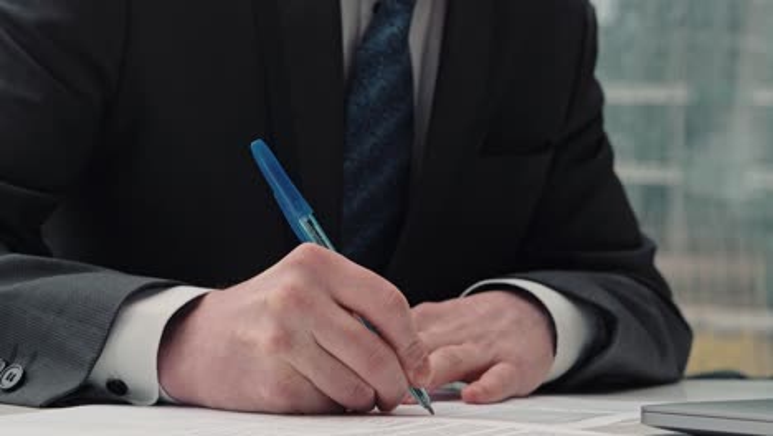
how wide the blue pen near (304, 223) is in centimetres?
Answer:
1.0 cm
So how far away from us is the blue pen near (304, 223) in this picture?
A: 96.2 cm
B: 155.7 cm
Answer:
A: 96.2 cm
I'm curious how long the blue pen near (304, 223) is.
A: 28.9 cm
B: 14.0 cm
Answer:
B: 14.0 cm
